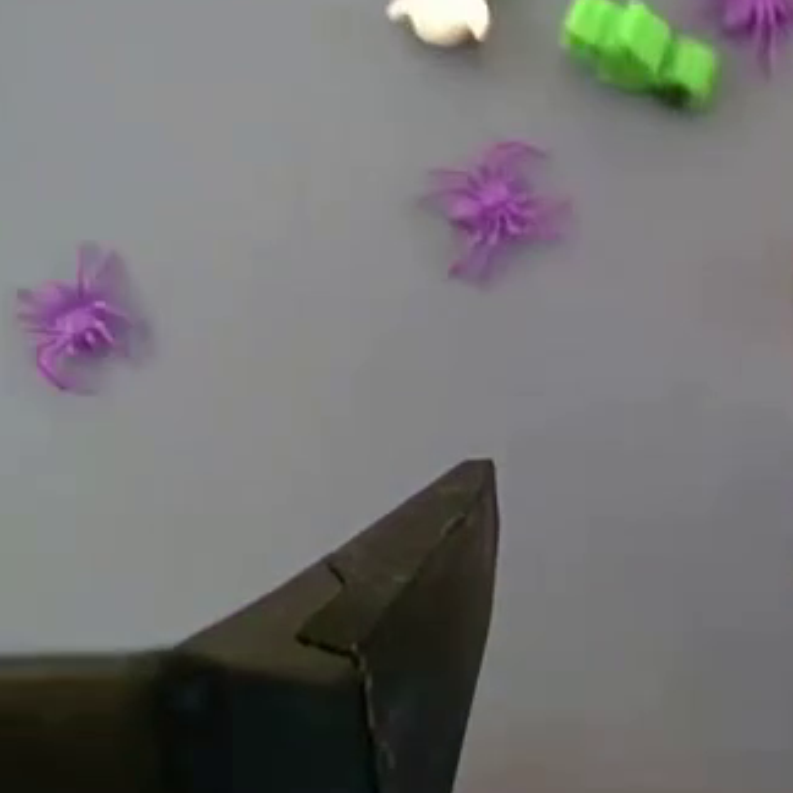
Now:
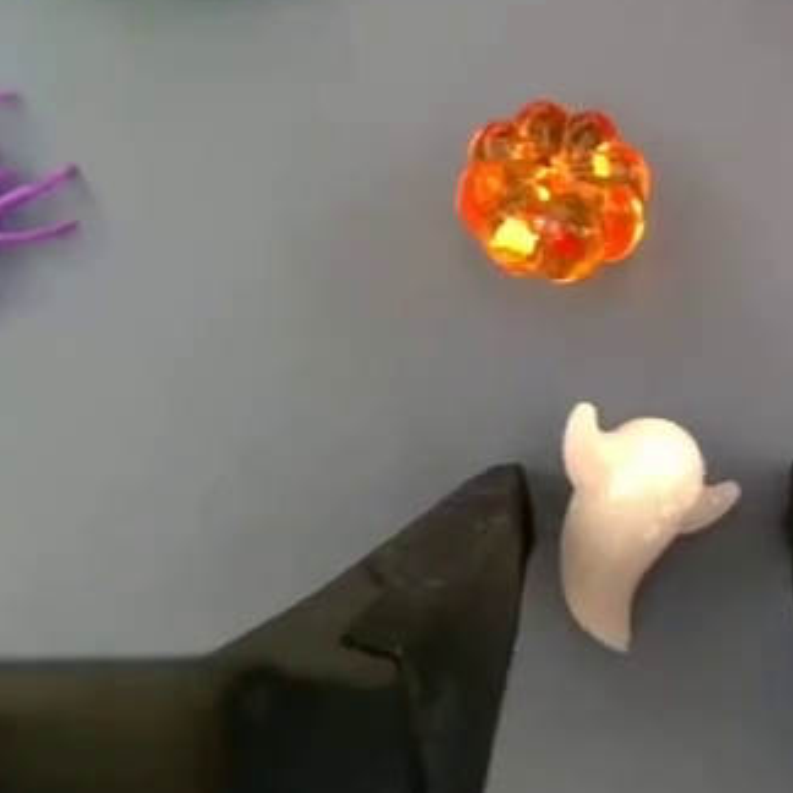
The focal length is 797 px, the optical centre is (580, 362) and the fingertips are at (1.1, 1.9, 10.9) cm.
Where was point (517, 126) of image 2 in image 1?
out of view
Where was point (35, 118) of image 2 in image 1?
[555, 170]
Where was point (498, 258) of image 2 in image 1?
out of view
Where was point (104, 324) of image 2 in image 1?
[565, 296]
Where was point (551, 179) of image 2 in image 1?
out of view
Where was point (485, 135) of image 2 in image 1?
out of view
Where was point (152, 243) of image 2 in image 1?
[606, 255]
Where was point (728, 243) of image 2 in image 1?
out of view
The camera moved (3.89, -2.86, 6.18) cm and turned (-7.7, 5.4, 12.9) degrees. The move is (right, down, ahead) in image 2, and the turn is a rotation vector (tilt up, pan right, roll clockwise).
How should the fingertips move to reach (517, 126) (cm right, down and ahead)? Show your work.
Same point in image 1: out of view, so can't triangulate
Depth ~ 9.2 cm
Right of the camera = (x - centre x) * depth / focal length = (517 - 580) * 9.2 / 797 = -0.7 cm
Down from the camera = (y - centre y) * depth / focal length = (126 - 362) * 9.2 / 797 = -2.7 cm
Offset = (right, down, depth) - fingertips = (-0.7, -2.7, 9.2) - (1.1, 1.9, 10.9) = (-1.8, -4.6, -1.7) cm
If I closed now, would that point be between the fingertips? no
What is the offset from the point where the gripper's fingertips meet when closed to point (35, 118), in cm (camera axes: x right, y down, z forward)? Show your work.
Same point in image 1: (555, 170)
Lens distortion: small
Corrected for the turn = (555, 170) rotated by (7.7, -5.4, -12.9) degrees = (420, 70)
Parallax in x = 420 - 35 = 385 px
Pixels from centre = 420 - 580 = -160 px
Depth = (focal length * move right - pixels from centre * move ahead) / parallax = (797 * 3.89 - (-160) * 6.18) / 385 = (3100.33 - (-988.8)) / 385 = 4089.13 / 385 = 10.6 cm
Right of the camera ~ -7.4 cm
Down from the camera ~ -3.3 cm
Offset = (right, down, depth) - fingertips = (-7.4, -3.3, 10.6) - (1.1, 1.9, 10.9) = (-8.5, -5.2, -0.3) cm
If I closed now, would that point be between the fingertips? no
